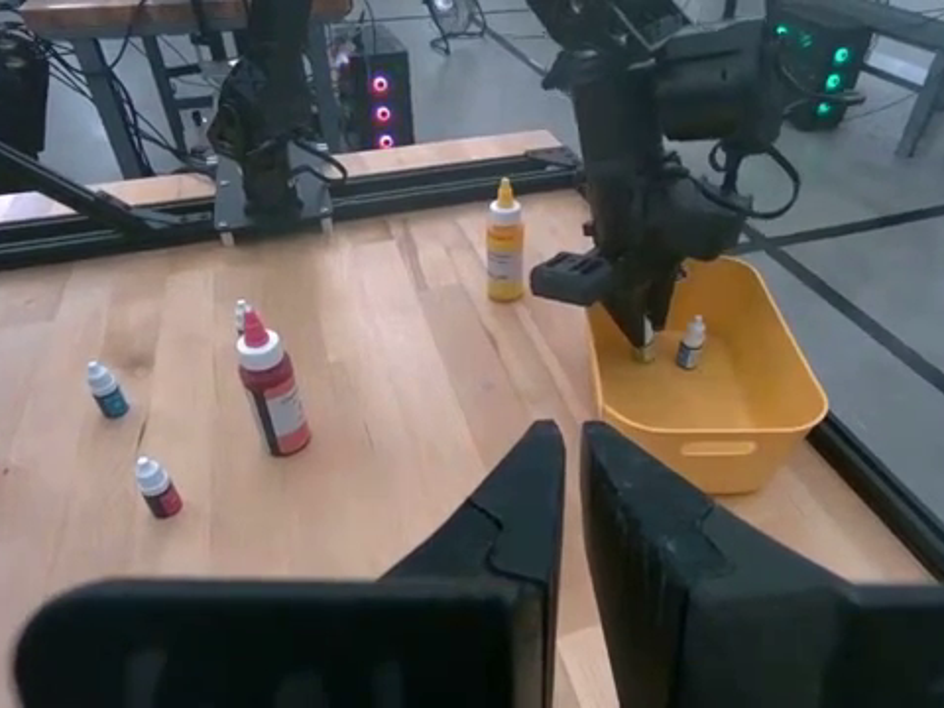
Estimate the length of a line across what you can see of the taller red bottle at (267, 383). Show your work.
Real span ≈ 3.1 cm
Edges: (248, 390), (293, 375)
Apparent span = √((293 - 248)² + (390 - 375)²) = 47 px
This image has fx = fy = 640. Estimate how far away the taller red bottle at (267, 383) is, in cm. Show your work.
Depth = focal length × real span / apparent span = 640 × 3.1 / 47 = 42.2 cm
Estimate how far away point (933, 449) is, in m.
1.56
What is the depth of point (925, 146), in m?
3.13
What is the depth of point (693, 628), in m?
0.06
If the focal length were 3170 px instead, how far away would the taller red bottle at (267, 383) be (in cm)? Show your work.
Depth = focal length × real span / apparent span = 3170 × 3.1 / 47 = 209.1 cm
